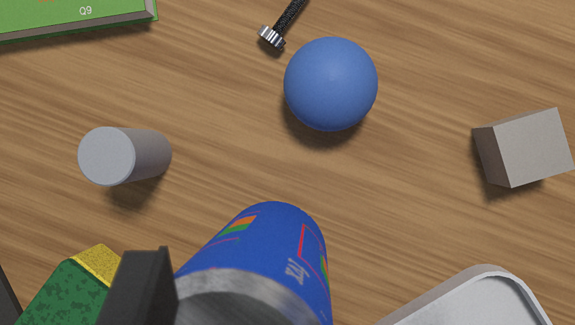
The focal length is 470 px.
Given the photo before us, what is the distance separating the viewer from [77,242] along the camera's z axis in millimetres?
247

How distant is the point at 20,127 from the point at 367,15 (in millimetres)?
188

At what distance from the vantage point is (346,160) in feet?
0.775

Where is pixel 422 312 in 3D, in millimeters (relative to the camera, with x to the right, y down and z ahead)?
(64, 72, 224)

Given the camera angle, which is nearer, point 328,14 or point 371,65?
point 371,65

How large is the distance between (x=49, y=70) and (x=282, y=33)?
12.3cm

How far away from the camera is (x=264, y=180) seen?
239 mm

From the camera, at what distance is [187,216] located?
0.796ft

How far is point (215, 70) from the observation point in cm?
23.8

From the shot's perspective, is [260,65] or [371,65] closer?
[371,65]

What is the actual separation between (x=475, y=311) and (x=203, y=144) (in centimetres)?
16.0

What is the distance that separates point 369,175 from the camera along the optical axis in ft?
0.774

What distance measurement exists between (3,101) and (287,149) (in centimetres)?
15.2

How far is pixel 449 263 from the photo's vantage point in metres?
0.235

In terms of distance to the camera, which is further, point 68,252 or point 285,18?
point 68,252

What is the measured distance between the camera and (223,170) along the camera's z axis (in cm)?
24.0

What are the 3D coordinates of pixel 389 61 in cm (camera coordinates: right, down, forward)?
(5.1, -5.0, 23.3)

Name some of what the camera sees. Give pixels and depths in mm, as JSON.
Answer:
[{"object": "cylinder", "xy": [123, 155], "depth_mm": 192}, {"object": "ball", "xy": [330, 83], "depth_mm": 193}, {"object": "bolt", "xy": [280, 26], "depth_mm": 226}, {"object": "can", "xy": [258, 272], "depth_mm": 111}, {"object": "cube", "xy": [523, 147], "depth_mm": 203}]
